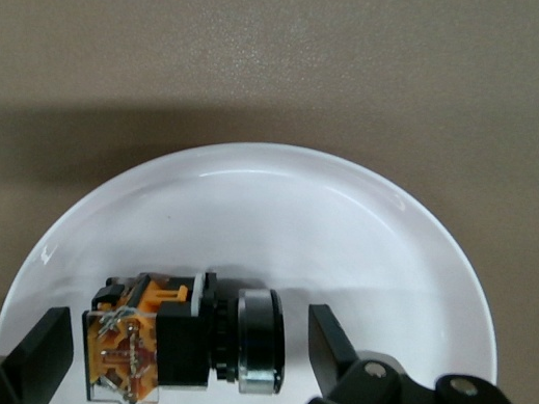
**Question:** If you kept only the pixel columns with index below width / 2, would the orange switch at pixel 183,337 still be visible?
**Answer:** yes

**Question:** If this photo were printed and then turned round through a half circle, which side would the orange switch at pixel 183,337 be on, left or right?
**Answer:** right

